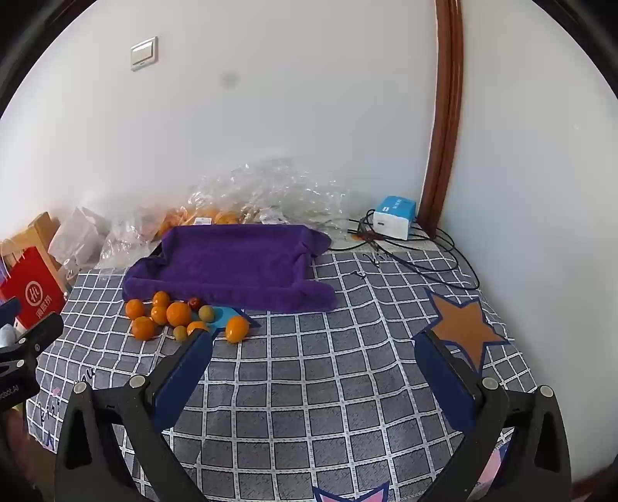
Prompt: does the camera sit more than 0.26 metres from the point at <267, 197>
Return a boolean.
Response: True

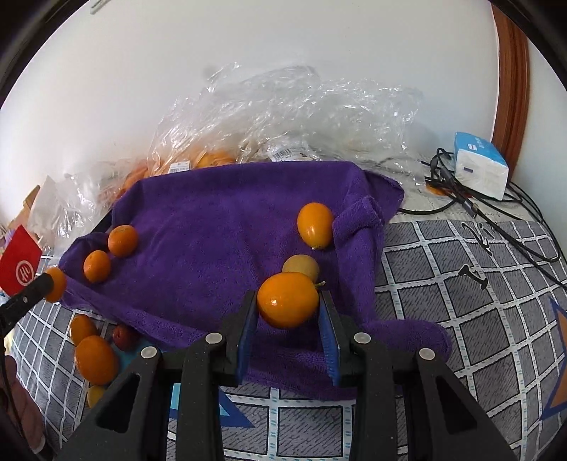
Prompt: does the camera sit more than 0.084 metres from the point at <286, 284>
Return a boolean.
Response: True

